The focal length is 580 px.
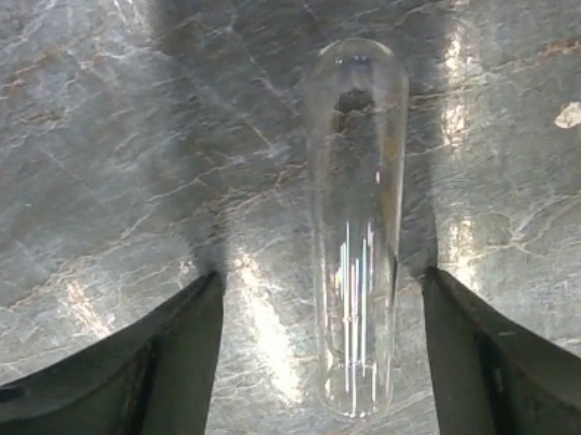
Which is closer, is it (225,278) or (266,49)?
(266,49)

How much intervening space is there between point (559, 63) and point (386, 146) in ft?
0.129

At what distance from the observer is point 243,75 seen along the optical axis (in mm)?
117

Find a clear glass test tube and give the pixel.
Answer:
(356,243)

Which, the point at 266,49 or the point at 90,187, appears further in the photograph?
the point at 90,187

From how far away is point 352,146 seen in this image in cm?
12.6

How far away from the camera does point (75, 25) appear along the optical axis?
112 mm

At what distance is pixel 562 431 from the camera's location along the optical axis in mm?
60

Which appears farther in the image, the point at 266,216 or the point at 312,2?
the point at 266,216

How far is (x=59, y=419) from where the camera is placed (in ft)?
0.209

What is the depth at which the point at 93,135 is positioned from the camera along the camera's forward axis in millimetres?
126

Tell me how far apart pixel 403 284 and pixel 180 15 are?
8.6cm

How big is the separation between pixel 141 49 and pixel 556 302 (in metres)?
0.124

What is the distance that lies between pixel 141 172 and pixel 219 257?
0.097 ft

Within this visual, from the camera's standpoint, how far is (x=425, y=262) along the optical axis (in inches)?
5.78

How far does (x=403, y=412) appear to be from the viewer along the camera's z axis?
0.186 meters

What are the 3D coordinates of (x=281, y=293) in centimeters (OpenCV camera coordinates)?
(-0.2, 2.0, 15.4)

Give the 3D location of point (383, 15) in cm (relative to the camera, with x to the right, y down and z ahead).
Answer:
(1.8, -3.9, 10.9)
